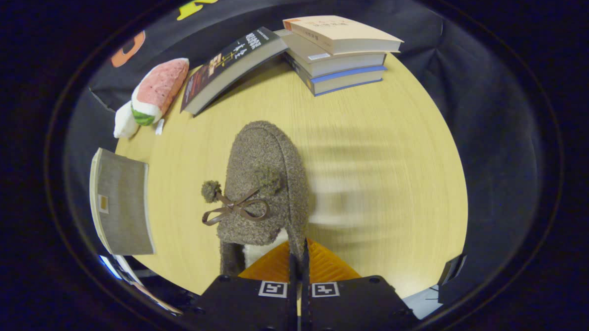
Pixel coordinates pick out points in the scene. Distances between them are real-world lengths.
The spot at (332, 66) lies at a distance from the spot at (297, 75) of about 10.6 centimetres.
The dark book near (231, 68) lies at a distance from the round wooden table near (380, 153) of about 31.0 centimetres.
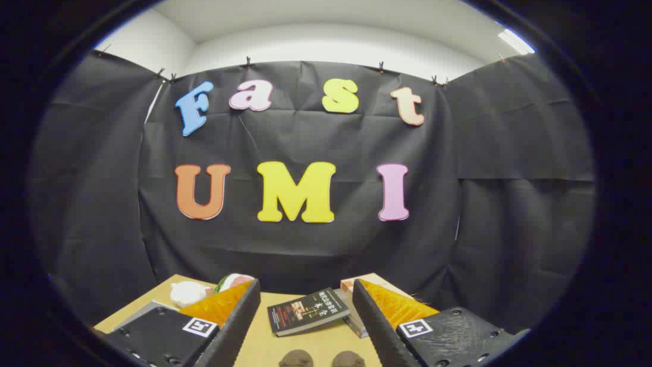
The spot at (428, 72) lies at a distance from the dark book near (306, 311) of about 173.2 centimetres.
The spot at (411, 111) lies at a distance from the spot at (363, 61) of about 51.2 centimetres.
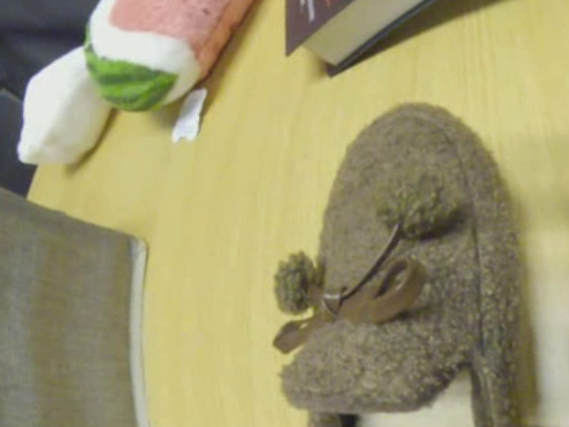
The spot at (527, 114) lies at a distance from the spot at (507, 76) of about 3.6 centimetres.
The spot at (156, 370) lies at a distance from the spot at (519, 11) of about 36.9 centimetres.
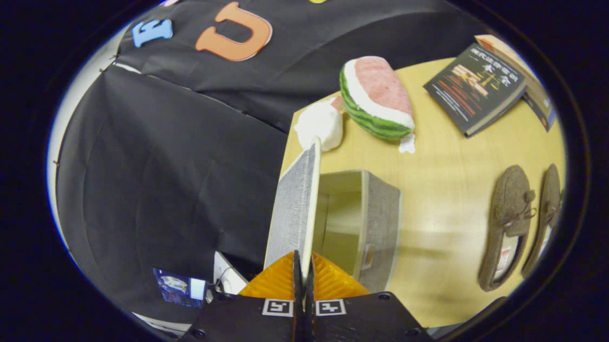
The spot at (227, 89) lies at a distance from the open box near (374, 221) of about 92.4 centimetres.
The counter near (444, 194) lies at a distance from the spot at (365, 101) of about 26.6 centimetres.
